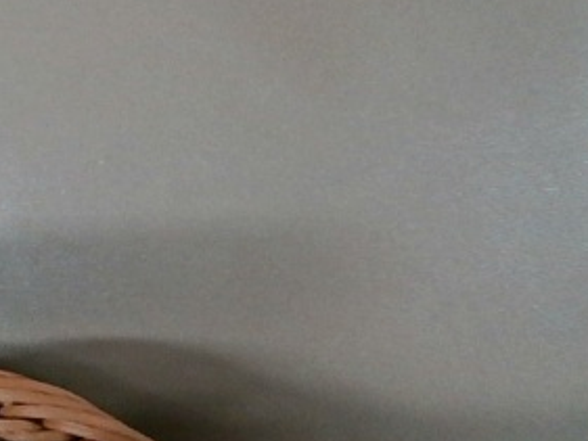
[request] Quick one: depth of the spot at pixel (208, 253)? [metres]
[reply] Looks like 0.253 m.
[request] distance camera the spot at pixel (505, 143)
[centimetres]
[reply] 24.5 cm or so.
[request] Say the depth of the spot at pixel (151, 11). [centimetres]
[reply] I'd say 25.7 cm.
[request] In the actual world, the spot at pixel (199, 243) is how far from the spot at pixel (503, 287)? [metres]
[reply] 0.091 m
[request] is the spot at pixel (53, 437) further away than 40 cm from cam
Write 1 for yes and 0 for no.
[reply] 0
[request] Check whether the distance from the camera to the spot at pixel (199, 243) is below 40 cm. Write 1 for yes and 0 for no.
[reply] 1
